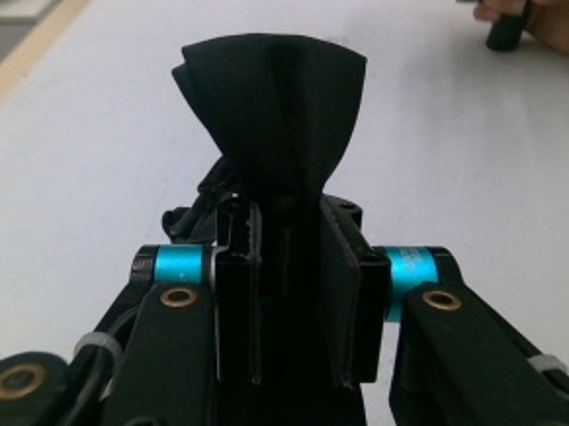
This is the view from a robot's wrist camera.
(1) How much distance separates the camera from the point at 315,249?
Options: 3.6in | 0.4in | 0.8in | 1.7in
Solution: 3.6in
(2) What depth would a depth sensor at the camera report for the point at 157,270?
Options: 3.3in | 7.2in | 1.5in
Solution: 3.3in
(3) Straight-line distance, the point at 8,147 to the point at 262,255?
Options: 9.3in | 13.4in
Solution: 13.4in
(4) Determine whether the point at 63,315 or the point at 262,255 is closer to the camera.
Options: the point at 63,315 | the point at 262,255
Solution: the point at 262,255
